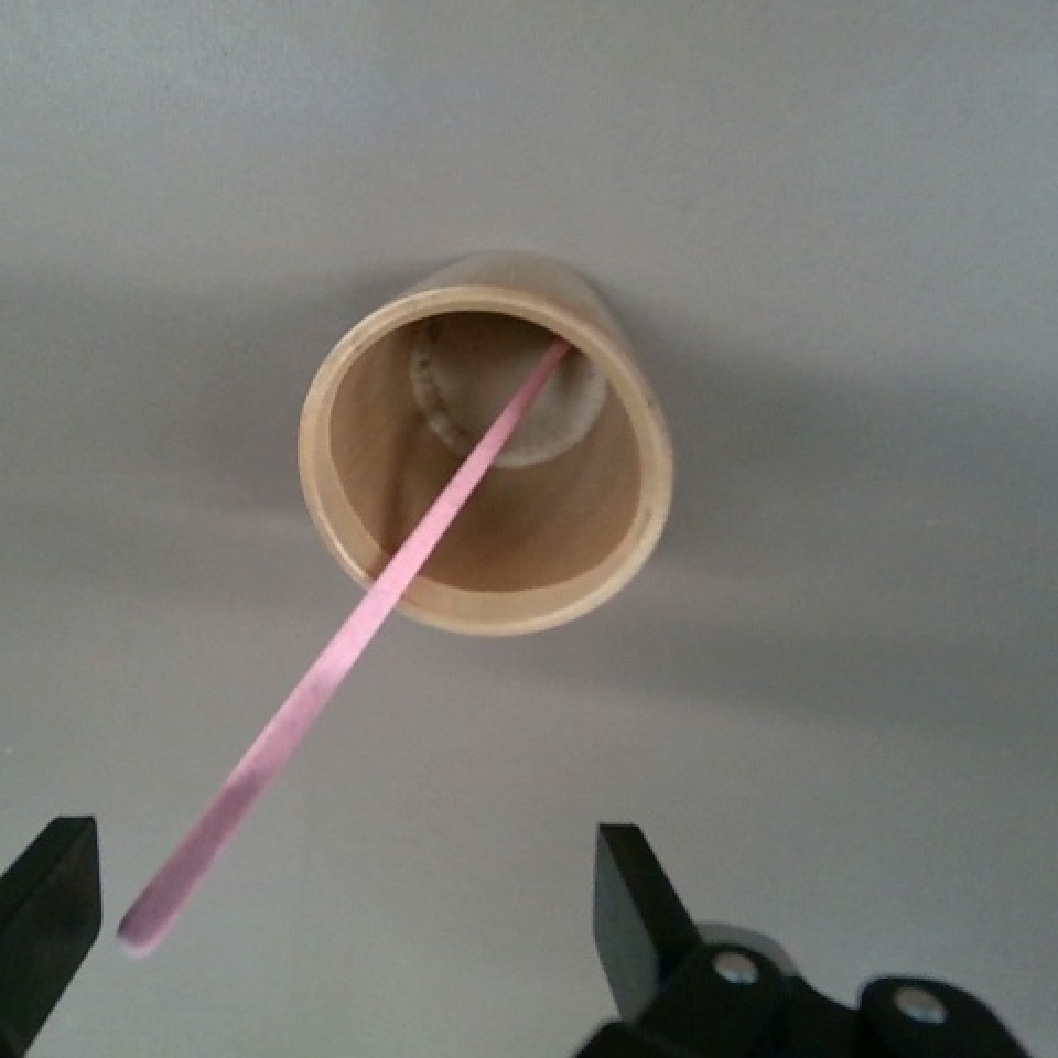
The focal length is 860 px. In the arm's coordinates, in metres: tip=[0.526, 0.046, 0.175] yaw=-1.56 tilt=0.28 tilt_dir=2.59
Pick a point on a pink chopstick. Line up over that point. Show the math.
Pink chopstick: pixel (360, 642)
Where the gripper would land: (447, 529)
Gap right in the picture ≈ -0.003 m
Gap up in the picture ≈ 0.031 m (as if seen from straight overhead; perspective puts the point's pixel below the landing spot)
Picture right, in the arm's axes = (cos(yaw), sin(yaw)) = (cos(-1.56), sin(-1.56)) = (0.011, -1.000)
Picture up, in the arm's axes = (-sin(yaw), cos(yaw)) = (1.000, 0.011)
Move = gap right × picture right + gap up × picture up = -0.003 × (0.011, -1.000) + 0.031 × (1.000, 0.011) = (0.031, 0.003) m
New position = tip + move = (0.526, 0.046) + (0.031, 0.003) = (0.557, 0.049) m
Length of the move = √(0.031² + 0.003²) = 0.031 m
Lined up before moving (within 0.02 m)? 0.031 ≥ 0.02, so no
